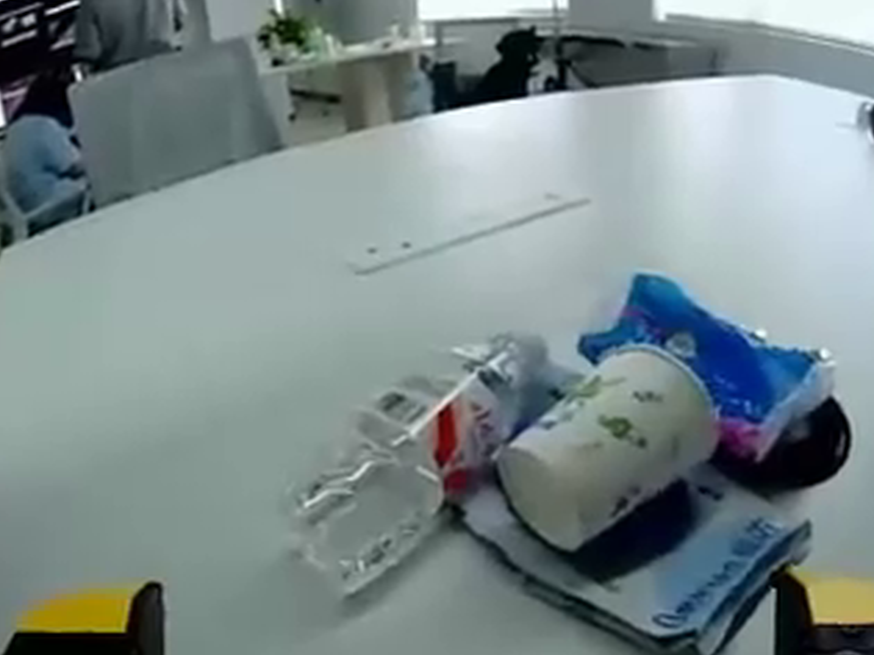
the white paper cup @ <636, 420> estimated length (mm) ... 99
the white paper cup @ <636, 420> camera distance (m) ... 0.235
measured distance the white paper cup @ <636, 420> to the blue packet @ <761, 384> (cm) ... 10.3
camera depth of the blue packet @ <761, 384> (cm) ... 28.4
